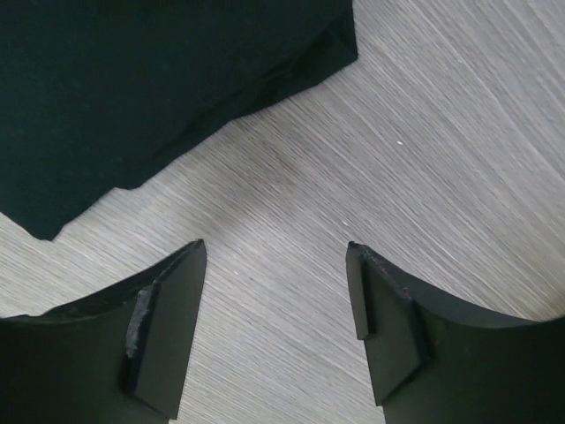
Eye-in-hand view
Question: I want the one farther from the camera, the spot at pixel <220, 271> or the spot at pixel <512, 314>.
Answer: The spot at pixel <512, 314>

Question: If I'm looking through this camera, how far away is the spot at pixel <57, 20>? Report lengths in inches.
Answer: 6.4 inches

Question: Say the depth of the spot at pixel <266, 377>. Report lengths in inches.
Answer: 9.9 inches

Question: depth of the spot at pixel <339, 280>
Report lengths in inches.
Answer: 9.6 inches

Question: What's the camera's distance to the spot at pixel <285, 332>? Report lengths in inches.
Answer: 9.7 inches

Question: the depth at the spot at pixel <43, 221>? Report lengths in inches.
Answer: 7.3 inches

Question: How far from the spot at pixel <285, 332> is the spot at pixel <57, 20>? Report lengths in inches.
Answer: 8.8 inches

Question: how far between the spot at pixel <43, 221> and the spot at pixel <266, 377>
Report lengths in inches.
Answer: 7.0 inches

